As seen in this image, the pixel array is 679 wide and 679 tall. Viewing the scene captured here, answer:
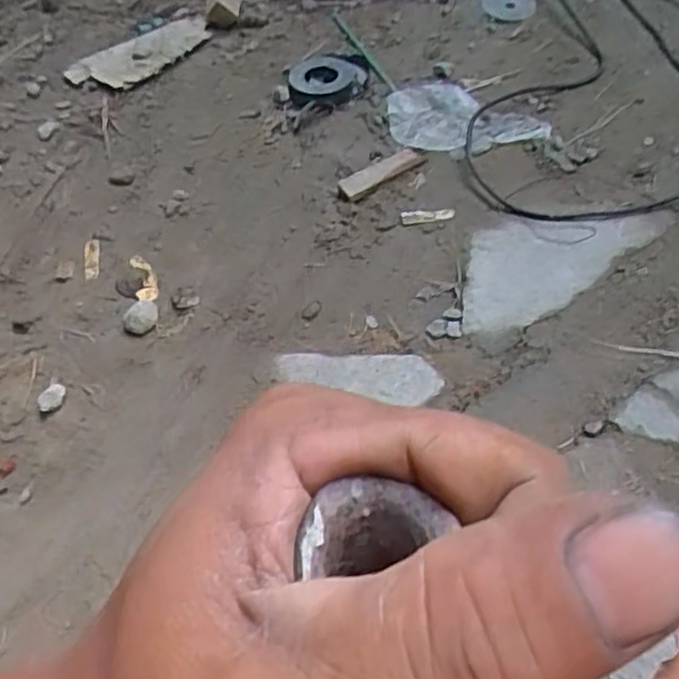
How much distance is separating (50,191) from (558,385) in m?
0.610

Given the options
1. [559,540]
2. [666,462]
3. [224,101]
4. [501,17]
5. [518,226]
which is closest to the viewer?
[559,540]

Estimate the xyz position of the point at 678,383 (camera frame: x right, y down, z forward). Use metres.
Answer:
(0.287, 0.037, 0.597)

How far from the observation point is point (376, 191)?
0.796m

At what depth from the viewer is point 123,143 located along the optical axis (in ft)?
2.903

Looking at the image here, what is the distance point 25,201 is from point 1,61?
1.062 ft

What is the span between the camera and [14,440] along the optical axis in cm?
62.6

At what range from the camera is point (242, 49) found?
1.008m

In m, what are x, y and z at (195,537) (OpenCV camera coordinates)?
(-0.023, 0.031, 0.111)

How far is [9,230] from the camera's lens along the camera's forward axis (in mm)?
797

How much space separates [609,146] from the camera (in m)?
0.838

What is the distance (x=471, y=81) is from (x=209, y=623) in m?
0.940

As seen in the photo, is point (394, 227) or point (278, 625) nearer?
point (278, 625)

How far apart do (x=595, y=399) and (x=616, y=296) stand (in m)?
0.141

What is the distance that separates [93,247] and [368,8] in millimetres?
579

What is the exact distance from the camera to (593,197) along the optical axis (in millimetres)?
775

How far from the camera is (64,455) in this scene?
24.24 inches

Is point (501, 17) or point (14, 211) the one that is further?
point (501, 17)

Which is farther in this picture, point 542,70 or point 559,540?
point 542,70

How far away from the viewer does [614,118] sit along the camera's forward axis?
2.850ft

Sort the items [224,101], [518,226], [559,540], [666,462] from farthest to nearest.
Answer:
[224,101], [518,226], [666,462], [559,540]

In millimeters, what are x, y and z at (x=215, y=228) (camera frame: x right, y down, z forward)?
(-137, -123, 779)
